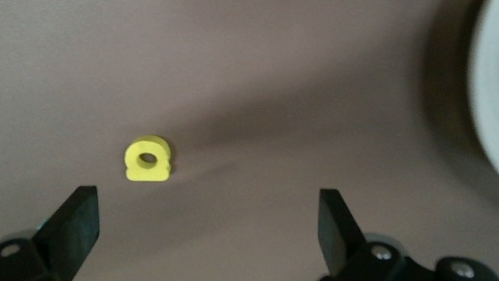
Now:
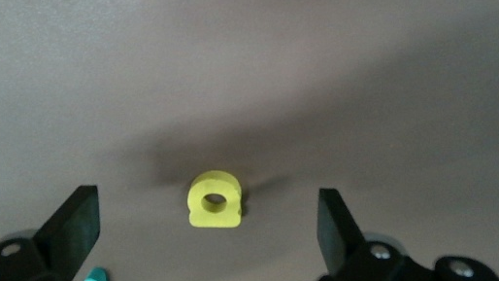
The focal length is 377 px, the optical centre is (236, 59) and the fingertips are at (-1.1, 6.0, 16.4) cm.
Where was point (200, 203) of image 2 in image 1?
[135, 161]
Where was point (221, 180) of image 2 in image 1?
[154, 142]
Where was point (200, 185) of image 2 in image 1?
[135, 146]
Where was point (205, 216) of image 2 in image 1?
[139, 171]
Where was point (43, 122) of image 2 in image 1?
[21, 107]
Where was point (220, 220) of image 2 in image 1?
[152, 175]
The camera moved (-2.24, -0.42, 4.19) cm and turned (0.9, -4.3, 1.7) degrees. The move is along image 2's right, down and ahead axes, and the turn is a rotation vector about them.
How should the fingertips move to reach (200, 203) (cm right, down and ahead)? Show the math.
Same point in image 1: (135, 161)
Lens distortion: small
Without the rotation = (135, 161) rotated by (-0.9, 4.3, -1.7) degrees = (167, 168)
Shift in y = 168 - 203 = -35 px
Pixels from centre = 168 - 59 = 109 px
Depth = (focal length * move down - pixels from centre * move ahead) / shift = (377 * (-0.42) - 109 * 4.19) / (-35) = (-158.34 - 456.71) / (-35) = -615.05 / (-35) = 17.6 cm
Right of the camera = (x - centre x) * depth / focal length = (200 - 236) * 17.6 / 377 = -1.7 cm
Down from the camera = (y - centre y) * depth / focal length = (203 - 59) * 17.6 / 377 = 6.7 cm
Offset = (right, down, depth) - fingertips = (-1.7, 6.7, 17.6) - (-1.1, 6.0, 16.4) = (-0.6, 0.7, 1.2) cm
Between the fingers? maybe
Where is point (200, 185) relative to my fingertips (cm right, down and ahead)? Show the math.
Same point in image 1: (135, 146)
Lens distortion: small
Without the rotation = (135, 146) rotated by (-0.9, 4.3, -1.7) degrees = (167, 153)
Shift in x = 167 - 200 = -33 px
Pixels from centre = 167 - 236 = -69 px
Depth = (focal length * move right - pixels from centre * move ahead) / shift = (377 * (-2.24) - (-69) * 4.19) / (-33) = (-844.48 - (-289.11)) / (-33) = -555.37 / (-33) = 16.8 cm
Right of the camera = (x - centre x) * depth / focal length = (200 - 236) * 16.8 / 377 = -1.6 cm
Down from the camera = (y - centre y) * depth / focal length = (185 - 59) * 16.8 / 377 = 5.6 cm
Offset = (right, down, depth) - fingertips = (-1.6, 5.6, 16.8) - (-1.1, 6.0, 16.4) = (-0.5, -0.4, 0.4) cm
Between the fingers? yes
